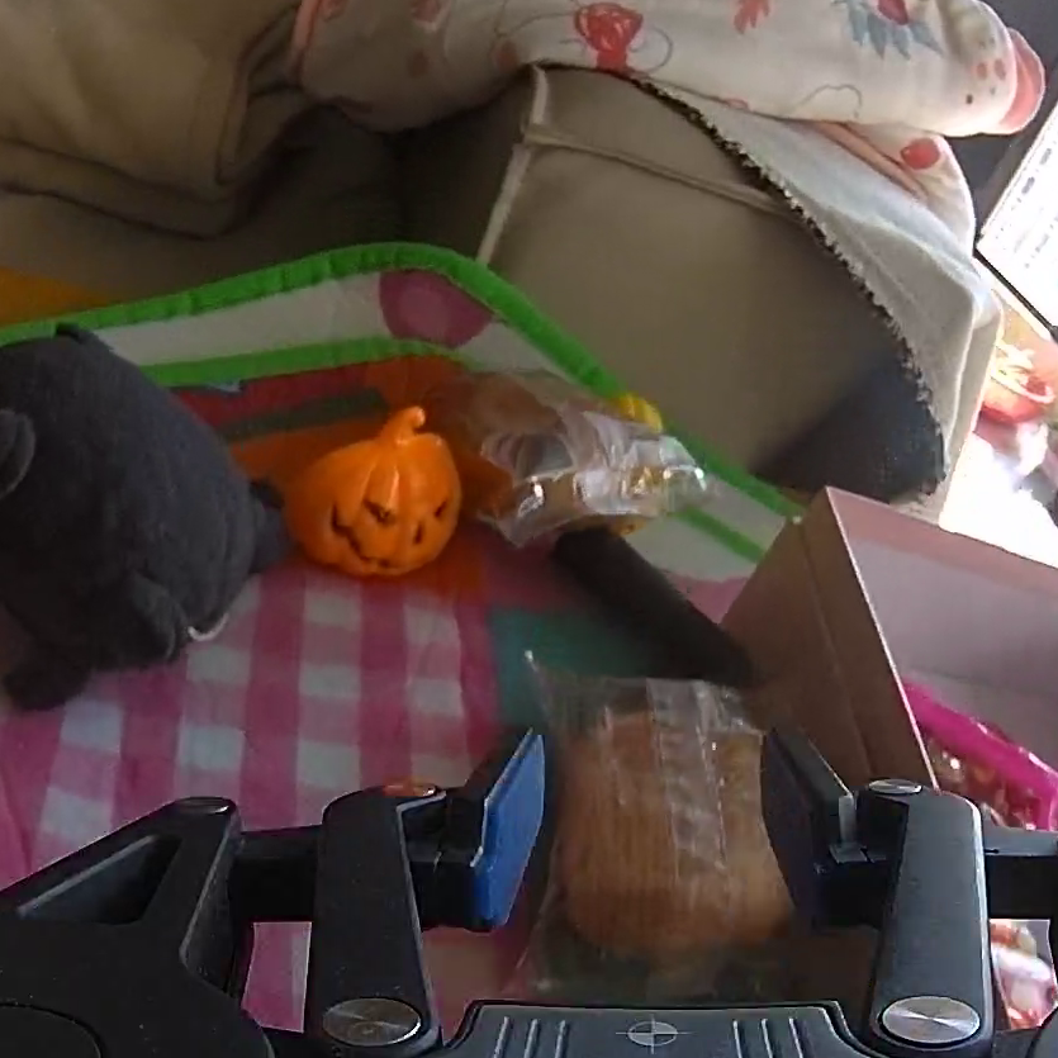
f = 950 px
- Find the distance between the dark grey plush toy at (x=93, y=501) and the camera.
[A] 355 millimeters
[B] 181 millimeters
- [B]
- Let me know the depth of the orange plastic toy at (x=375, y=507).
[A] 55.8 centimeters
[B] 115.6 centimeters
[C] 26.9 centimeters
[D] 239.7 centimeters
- [C]
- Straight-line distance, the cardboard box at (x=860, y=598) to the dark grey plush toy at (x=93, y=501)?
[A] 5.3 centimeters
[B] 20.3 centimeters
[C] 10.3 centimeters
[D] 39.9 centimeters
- [B]
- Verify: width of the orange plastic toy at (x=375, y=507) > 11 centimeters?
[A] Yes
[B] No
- [B]
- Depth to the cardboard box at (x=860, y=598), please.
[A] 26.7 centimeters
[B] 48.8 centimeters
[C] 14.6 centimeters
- [A]
